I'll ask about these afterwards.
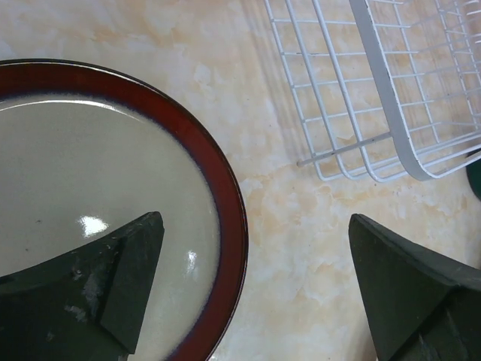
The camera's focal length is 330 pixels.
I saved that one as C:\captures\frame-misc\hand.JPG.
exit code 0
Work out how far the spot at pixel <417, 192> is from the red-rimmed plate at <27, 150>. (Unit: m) 0.372 m
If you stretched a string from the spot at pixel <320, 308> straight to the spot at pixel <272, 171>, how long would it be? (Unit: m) 0.122 m
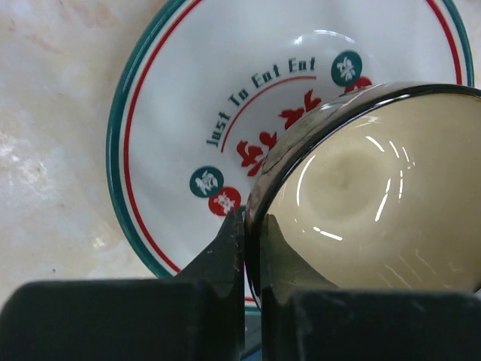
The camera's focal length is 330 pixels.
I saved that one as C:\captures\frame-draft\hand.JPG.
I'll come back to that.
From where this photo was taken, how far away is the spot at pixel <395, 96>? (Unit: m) 0.106 m
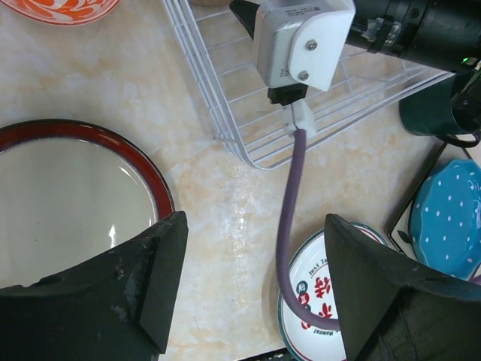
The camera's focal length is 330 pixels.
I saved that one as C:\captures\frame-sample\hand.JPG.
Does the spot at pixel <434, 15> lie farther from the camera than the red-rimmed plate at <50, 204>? No
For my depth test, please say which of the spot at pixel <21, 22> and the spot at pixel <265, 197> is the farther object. The spot at pixel <265, 197>
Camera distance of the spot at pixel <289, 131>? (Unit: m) 0.197 m
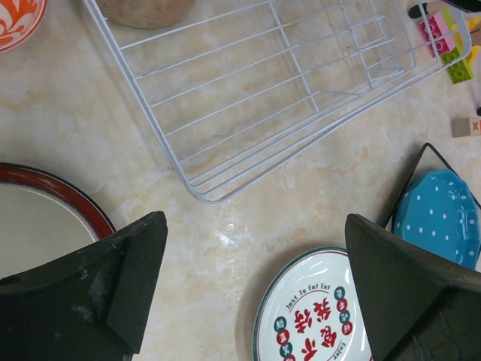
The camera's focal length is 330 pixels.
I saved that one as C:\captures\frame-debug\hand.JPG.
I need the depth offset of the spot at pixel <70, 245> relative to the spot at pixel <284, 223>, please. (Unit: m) -0.103 m
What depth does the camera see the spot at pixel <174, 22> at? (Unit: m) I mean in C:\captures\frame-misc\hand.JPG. 0.253 m
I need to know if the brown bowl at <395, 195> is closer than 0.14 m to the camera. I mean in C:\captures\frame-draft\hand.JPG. No
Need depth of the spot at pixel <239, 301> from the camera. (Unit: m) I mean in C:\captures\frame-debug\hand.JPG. 0.370 m
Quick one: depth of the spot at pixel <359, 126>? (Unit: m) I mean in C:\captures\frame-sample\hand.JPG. 0.458 m
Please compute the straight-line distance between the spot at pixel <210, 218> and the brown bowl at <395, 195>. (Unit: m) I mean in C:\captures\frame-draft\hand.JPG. 0.103 m
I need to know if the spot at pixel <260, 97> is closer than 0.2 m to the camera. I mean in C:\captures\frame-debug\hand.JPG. No
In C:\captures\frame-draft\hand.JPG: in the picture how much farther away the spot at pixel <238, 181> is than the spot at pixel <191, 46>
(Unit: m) 0.043 m
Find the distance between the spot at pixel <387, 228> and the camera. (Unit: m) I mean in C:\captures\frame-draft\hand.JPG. 0.176 m
